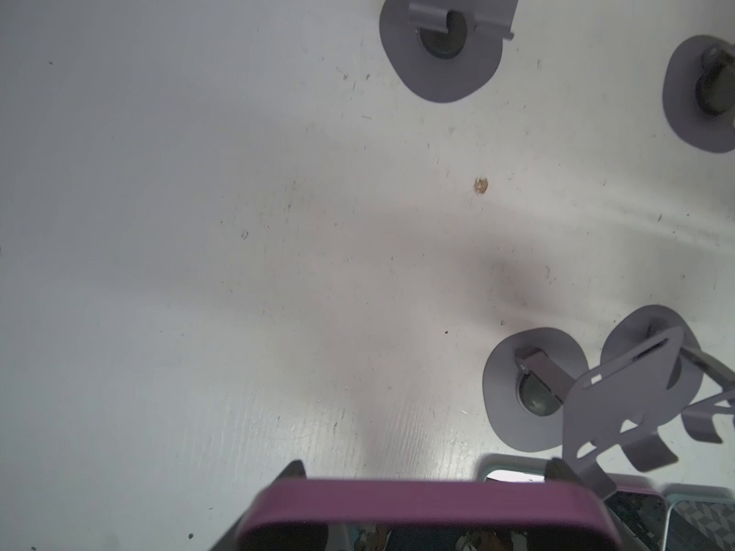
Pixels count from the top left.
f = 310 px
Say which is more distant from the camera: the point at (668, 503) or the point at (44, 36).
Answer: The point at (44, 36)
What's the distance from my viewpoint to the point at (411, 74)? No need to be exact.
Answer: 0.23 m
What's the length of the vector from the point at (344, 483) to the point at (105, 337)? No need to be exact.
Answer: 0.23 m
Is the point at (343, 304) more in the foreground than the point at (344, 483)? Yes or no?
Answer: No
